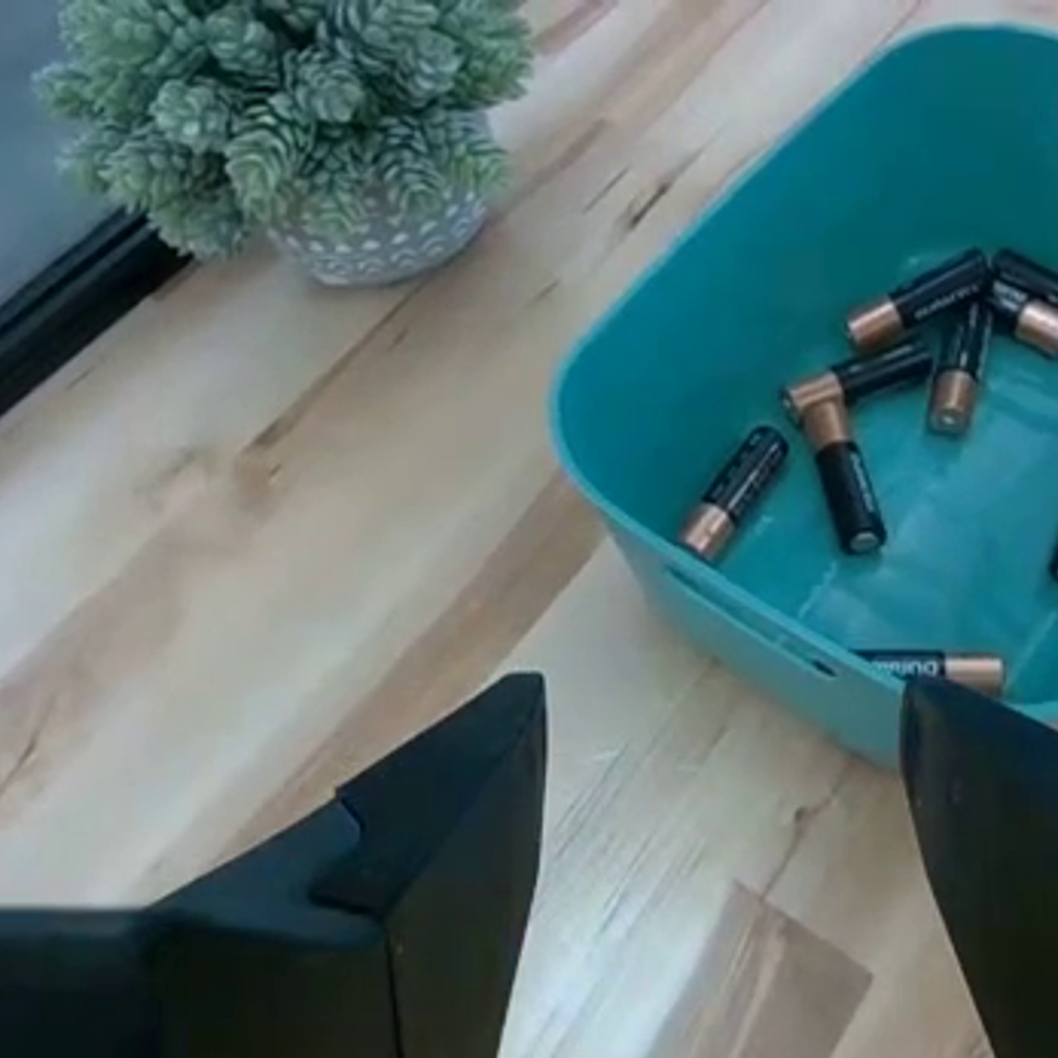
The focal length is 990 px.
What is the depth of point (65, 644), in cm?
31.6
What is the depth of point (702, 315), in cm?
28.3
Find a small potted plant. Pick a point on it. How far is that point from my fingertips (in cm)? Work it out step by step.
Where the fingertips would meet: at (729, 731), depth ≈ 11.0 cm
Small potted plant: at (278, 117), depth ≈ 28.4 cm
Forward = object depth - fingertip depth = 28.4 - 11.0 = 17.4 cm
Right of the fingertips ≈ -11.4 cm
Down from the fingertips ≈ -14.7 cm
Total distance = √(forward² + right² + down²) = √(17.4² + (-11.4)² + (-14.7)²) = 25.5 cm
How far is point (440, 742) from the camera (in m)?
0.086
